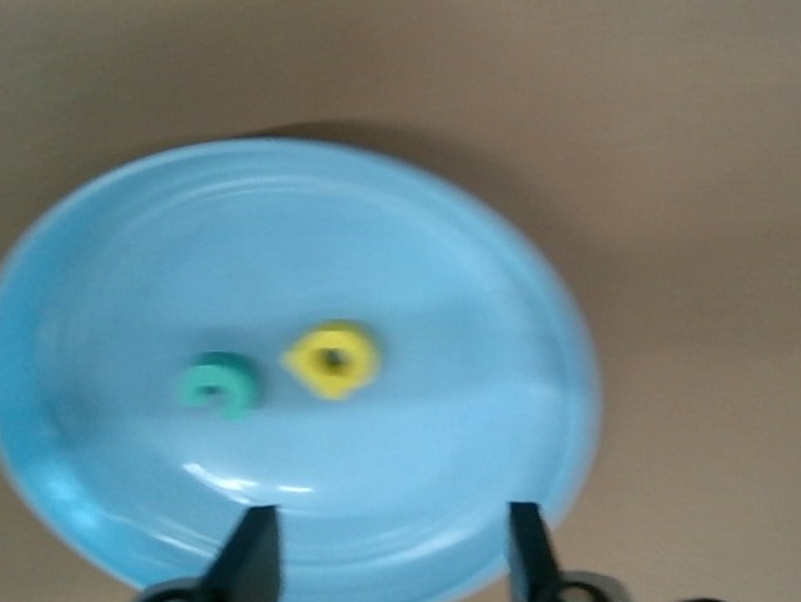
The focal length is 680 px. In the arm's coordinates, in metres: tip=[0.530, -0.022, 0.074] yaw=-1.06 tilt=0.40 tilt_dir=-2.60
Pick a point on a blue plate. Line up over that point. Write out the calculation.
Blue plate: at (228, 247)
Spot straight below the gripper: (403, 360)
Offset right in the image ~ -0.053 m
Offset up in the image ~ 0.043 m
Image right, in the arm's axes = (cos(yaw), sin(yaw)) = (cos(-1.06), sin(-1.06)) = (0.489, -0.872)
Image up, in the arm's axes = (-sin(yaw), cos(yaw)) = (0.872, 0.489)
Move = offset right * image right + offset up * image up = -0.053 * (0.489, -0.872) + 0.043 * (0.872, 0.489) = (0.012, 0.067) m
Goal = tip + move = (0.530, -0.022) + (0.012, 0.067) = (0.542, 0.045) m
Length of the move = sqrt(0.012**2 + 0.067**2) = 0.068 m
Lined up before the move (within 0.02 m)? 0.068 >= 0.02, so no
